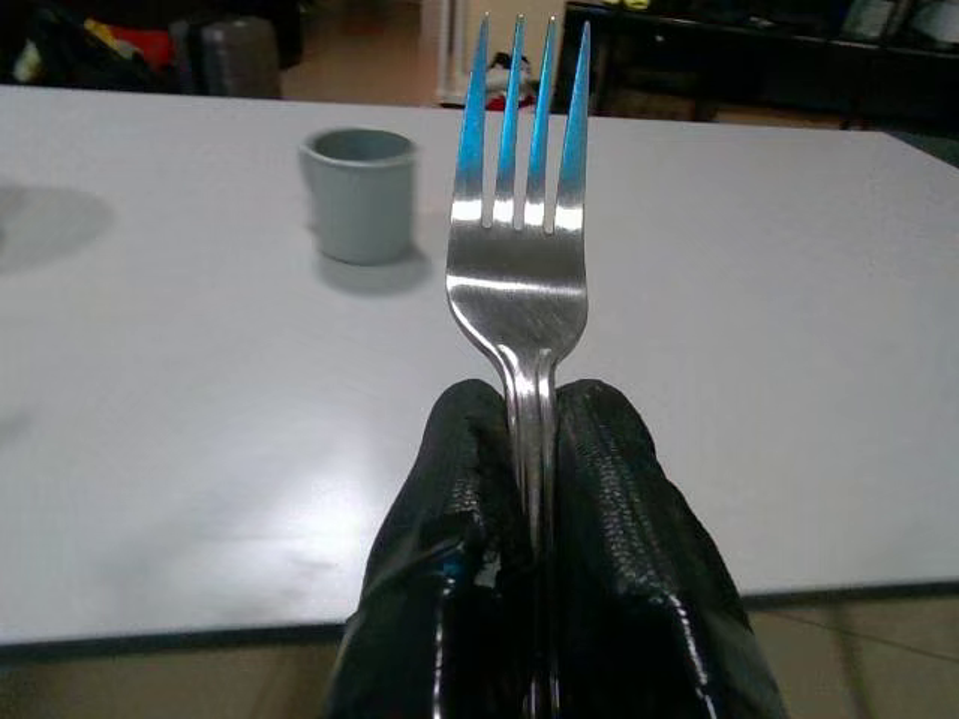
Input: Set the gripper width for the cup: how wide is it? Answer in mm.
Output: Approximately 70 millimetres.
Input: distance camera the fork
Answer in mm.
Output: Approximately 117 millimetres.
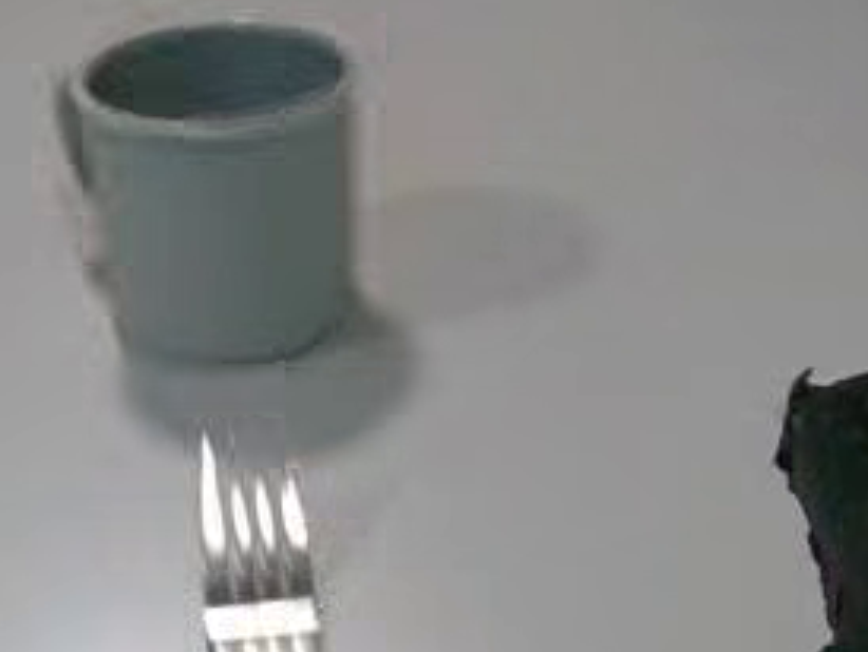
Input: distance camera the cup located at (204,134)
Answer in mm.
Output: Approximately 328 millimetres.
